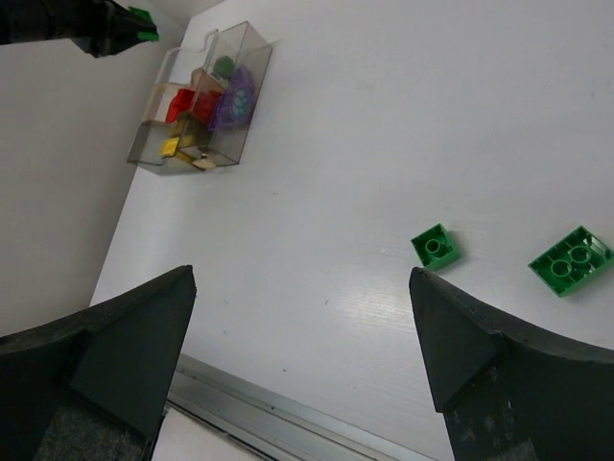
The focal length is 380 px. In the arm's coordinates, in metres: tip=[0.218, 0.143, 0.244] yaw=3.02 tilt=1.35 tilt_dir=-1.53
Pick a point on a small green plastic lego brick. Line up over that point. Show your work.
Small green plastic lego brick: at (580, 256)
Going straight down, the gripper lands at: (470, 339)
Gap right in the image ≈ 0.092 m
Gap up in the image ≈ 0.050 m
Image right, in the arm's axes = (cos(yaw), sin(yaw)) = (cos(3.02), sin(3.02)) = (-0.993, 0.121)
Image up, in the arm's axes = (-sin(yaw), cos(yaw)) = (-0.121, -0.993)
Move = gap right · image right + gap up · image up = 0.092 · (-0.993, 0.121) + 0.050 · (-0.121, -0.993) = (-0.097, -0.039) m
Target = tip + move = (0.218, 0.143) + (-0.097, -0.039) = (0.121, 0.104) m
Distance to move = √((-0.097)² + (-0.039)²) = 0.105 m
Lined up to begin with (within 0.02 m)? 0.105 ≥ 0.02, so no
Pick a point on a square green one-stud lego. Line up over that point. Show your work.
Square green one-stud lego: at (436, 249)
Going straight down, the gripper lands at: (470, 339)
Gap right in the image ≈ -0.016 m
Gap up in the image ≈ 0.081 m
Image right, in the arm's axes = (cos(yaw), sin(yaw)) = (cos(3.02), sin(3.02)) = (-0.993, 0.121)
Image up, in the arm's axes = (-sin(yaw), cos(yaw)) = (-0.121, -0.993)
Move = gap right · image right + gap up · image up = -0.016 · (-0.993, 0.121) + 0.081 · (-0.121, -0.993) = (0.006, -0.082) m
Target = tip + move = (0.218, 0.143) + (0.006, -0.082) = (0.224, 0.061) m
Distance to move = √(0.006² + (-0.082)²) = 0.082 m
Lined up to begin with (within 0.02 m)? 0.082 ≥ 0.02, so no
